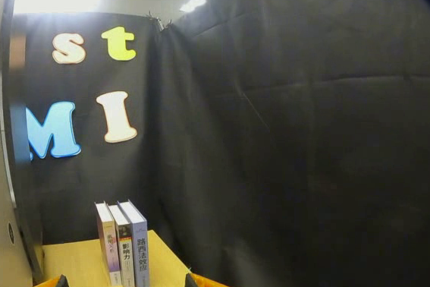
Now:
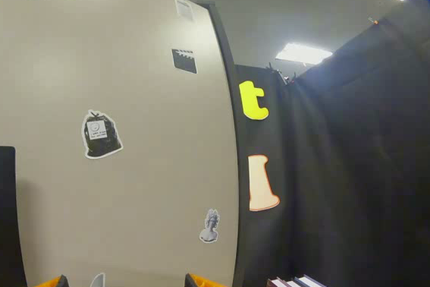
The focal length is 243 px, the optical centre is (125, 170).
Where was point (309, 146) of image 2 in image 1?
[172, 85]
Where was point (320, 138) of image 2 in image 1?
[182, 77]
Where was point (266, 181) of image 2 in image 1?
[124, 115]
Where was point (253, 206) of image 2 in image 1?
[110, 137]
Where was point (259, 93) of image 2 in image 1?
[129, 37]
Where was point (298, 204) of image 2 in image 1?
[160, 138]
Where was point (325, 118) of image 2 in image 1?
[190, 59]
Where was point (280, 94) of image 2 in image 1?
[154, 38]
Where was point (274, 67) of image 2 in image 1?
[153, 15]
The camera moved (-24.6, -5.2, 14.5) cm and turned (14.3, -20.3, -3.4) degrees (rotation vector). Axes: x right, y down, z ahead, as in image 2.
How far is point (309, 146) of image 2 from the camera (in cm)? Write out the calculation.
Same point in image 1: (172, 85)
Lens distortion: too large to triangulate
Depth: about 96.3 cm
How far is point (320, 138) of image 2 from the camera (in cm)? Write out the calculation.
Same point in image 1: (182, 77)
Lens distortion: too large to triangulate
Depth: about 89.6 cm
